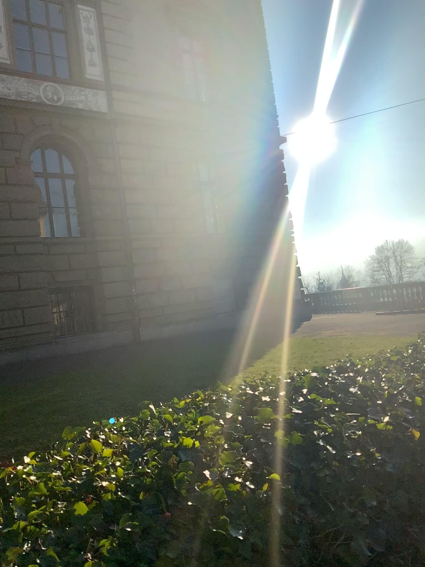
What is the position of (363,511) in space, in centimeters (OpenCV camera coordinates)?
(40, 61, 122)

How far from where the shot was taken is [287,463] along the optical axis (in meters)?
1.36

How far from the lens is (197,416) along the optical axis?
66.0 inches

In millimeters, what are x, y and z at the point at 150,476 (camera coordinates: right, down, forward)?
(-157, 513, 1211)

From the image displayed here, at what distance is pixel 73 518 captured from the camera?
1.03m

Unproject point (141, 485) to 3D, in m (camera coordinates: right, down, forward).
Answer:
(-0.17, 0.52, 1.17)

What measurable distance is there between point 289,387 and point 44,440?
2.70 metres

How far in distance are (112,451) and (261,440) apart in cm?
45

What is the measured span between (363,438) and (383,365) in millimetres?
736

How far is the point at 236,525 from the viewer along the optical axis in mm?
1098

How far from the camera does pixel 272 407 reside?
1.70 m

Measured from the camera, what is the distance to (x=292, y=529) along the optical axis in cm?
117

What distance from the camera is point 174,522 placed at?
41.8 inches

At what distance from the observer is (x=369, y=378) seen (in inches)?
78.6

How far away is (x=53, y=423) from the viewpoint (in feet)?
14.2
